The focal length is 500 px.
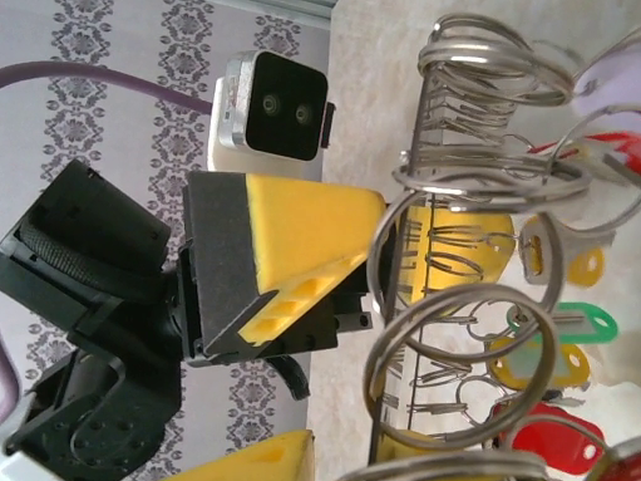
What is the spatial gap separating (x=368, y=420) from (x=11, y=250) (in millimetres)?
380

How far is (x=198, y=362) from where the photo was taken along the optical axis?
6.75 inches

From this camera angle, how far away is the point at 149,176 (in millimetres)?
719

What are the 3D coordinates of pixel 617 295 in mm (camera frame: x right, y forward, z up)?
(143, 227, -26)

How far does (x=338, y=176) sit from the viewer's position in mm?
654

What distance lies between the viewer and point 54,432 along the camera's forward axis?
242 millimetres

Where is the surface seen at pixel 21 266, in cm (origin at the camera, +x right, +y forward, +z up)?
(-12.4, 21.1, -1.1)

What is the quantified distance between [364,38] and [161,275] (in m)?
0.47

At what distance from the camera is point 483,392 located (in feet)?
1.04

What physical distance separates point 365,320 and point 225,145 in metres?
0.11

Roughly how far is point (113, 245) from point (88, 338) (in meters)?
0.04

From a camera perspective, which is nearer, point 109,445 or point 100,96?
point 109,445

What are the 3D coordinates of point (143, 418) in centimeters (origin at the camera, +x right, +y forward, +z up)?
(-8.6, 23.9, -8.6)

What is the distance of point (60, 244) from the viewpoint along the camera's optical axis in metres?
0.21

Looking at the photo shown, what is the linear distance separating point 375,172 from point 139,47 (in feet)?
1.38

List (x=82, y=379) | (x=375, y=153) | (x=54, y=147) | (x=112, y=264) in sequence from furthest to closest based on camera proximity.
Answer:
(x=54, y=147)
(x=375, y=153)
(x=82, y=379)
(x=112, y=264)

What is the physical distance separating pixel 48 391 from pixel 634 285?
304mm

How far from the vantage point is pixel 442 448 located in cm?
7.7

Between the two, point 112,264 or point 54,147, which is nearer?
point 112,264

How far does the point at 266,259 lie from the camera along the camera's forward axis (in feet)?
0.44

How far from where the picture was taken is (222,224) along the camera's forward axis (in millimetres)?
147

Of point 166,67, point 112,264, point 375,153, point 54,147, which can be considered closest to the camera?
point 112,264

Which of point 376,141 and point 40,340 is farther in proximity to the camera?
point 40,340
